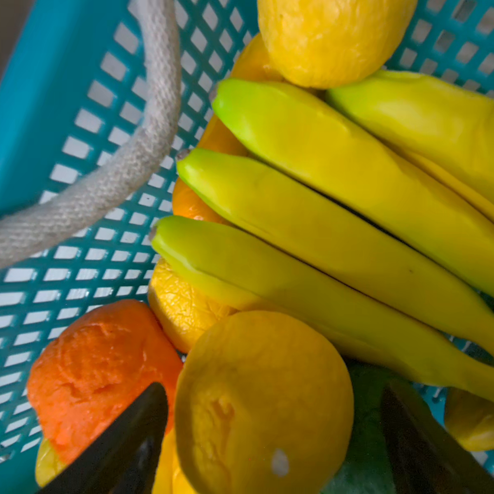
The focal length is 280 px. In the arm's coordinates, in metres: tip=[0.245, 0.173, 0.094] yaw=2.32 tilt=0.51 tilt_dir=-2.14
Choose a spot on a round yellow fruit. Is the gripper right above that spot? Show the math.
Round yellow fruit: pixel (263, 419)
Spot straight below the gripper: (271, 398)
Offset right in the picture ≈ 0.001 m
Offset up in the picture ≈ 0.005 m, after correcting for the viewing angle (in raw pixels, the point is below the landing spot)
Picture right, in the arm's axes = (cos(yaw), sin(yaw)) = (cos(2.32), sin(2.32)) = (-0.681, 0.732)
Picture up, in the arm's axes = (-sin(yaw), cos(yaw)) = (-0.732, -0.681)
Move = offset right * picture right + offset up * picture up = 0.001 * (-0.681, 0.732) + 0.005 * (-0.732, -0.681) = (-0.004, -0.003) m
New position = tip + move = (0.245, 0.173) + (-0.004, -0.003) = (0.241, 0.170) m
Length of the move = sqrt((-0.004)^2 + (-0.003)^2) = 0.005 m
Lined up (within 0.02 m)? 0.005 < 0.02, so yes
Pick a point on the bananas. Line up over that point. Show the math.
Bananas: pixel (340, 239)
Spot straight below the gripper: (271, 398)
Offset right in the picture ≈ 0.026 m
Offset up in the picture ≈ 0.052 m
Picture right, in the arm's axes = (cos(yaw), sin(yaw)) = (cos(2.32), sin(2.32)) = (-0.681, 0.732)
Picture up, in the arm's axes = (-sin(yaw), cos(yaw)) = (-0.732, -0.681)
Move = offset right * picture right + offset up * picture up = 0.026 * (-0.681, 0.732) + 0.052 * (-0.732, -0.681) = (-0.056, -0.016) m
New position = tip + move = (0.245, 0.173) + (-0.056, -0.016) = (0.189, 0.157) m
Length of the move = sqrt((-0.056)^2 + (-0.016)^2) = 0.058 m
Lined up before moving (within 0.02 m)? 0.058 >= 0.02, so no
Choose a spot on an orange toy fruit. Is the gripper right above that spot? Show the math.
Orange toy fruit: pixel (92, 367)
Spot straight below the gripper: (271, 398)
Offset right in the picture ≈ -0.071 m
Offset up in the picture ≈ 0.005 m
Picture right, in the arm's axes = (cos(yaw), sin(yaw)) = (cos(2.32), sin(2.32)) = (-0.681, 0.732)
Picture up, in the arm's axes = (-sin(yaw), cos(yaw)) = (-0.732, -0.681)
Move = offset right * picture right + offset up * picture up = -0.071 * (-0.681, 0.732) + 0.005 * (-0.732, -0.681) = (0.045, -0.055) m
New position = tip + move = (0.245, 0.173) + (0.045, -0.055) = (0.290, 0.118) m
Length of the move = sqrt(0.045^2 + (-0.055)^2) = 0.071 m
Lined up (within 0.02 m)? 0.071 >= 0.02, so no
